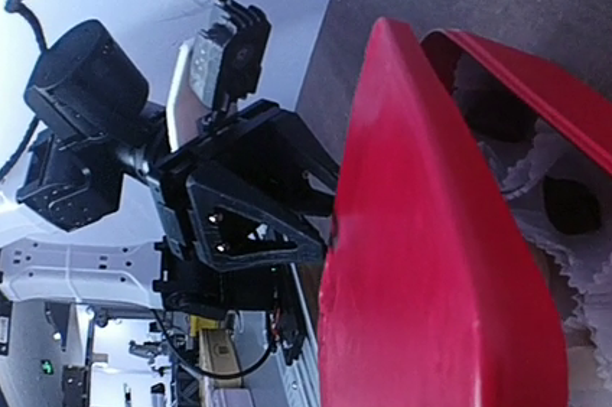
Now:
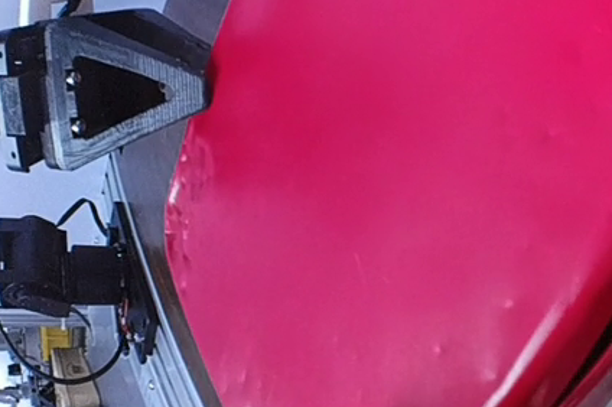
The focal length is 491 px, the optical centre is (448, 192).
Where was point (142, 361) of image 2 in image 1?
[288, 363]
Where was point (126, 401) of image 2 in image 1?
[267, 386]
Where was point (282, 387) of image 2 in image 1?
out of view
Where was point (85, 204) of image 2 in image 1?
hidden
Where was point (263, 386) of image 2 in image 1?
out of view
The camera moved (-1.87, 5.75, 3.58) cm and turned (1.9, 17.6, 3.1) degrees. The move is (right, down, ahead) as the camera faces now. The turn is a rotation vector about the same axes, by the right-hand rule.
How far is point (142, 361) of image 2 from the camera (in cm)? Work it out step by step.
Match in image 1: (288, 363)
Lens distortion: too large to triangulate
Estimated depth ≈ 38.5 cm
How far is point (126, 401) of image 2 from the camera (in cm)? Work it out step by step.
Match in image 1: (267, 386)
Lens distortion: too large to triangulate
Estimated depth ≈ 45.8 cm
